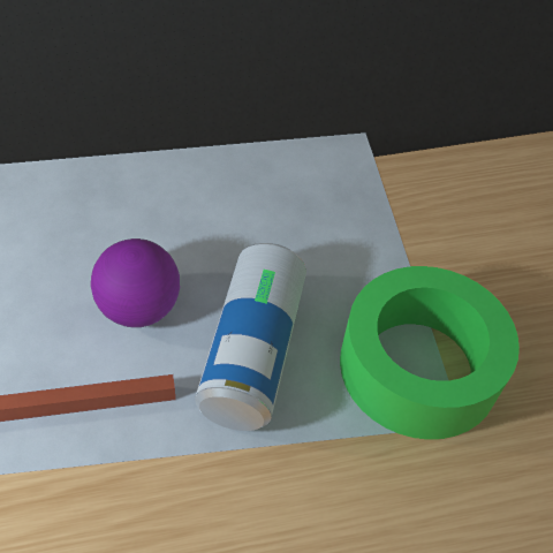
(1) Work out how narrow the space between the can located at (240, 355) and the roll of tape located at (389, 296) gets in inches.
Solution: approximately 1.5 in
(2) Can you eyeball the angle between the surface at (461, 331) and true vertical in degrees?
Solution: approximately 0°
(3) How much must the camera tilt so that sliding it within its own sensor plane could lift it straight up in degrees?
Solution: approximately 53°
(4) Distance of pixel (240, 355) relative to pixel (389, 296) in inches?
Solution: approximately 4.7 in
